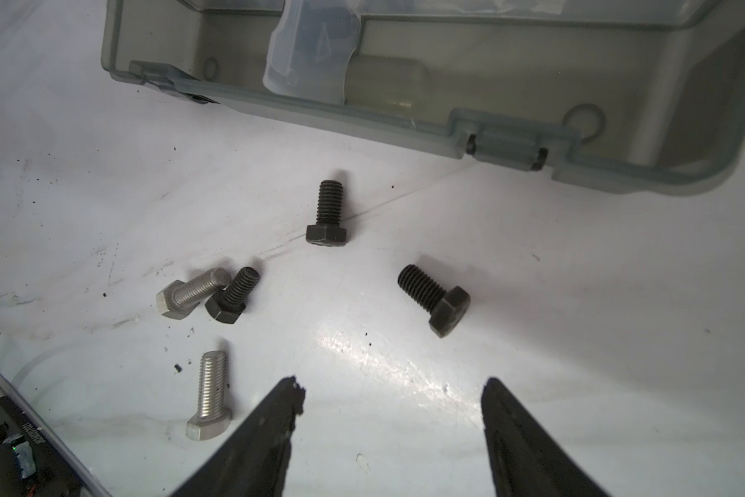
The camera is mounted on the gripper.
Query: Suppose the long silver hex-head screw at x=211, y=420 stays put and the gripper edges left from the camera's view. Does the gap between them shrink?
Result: yes
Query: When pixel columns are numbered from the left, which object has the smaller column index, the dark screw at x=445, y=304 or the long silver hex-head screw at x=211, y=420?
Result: the long silver hex-head screw
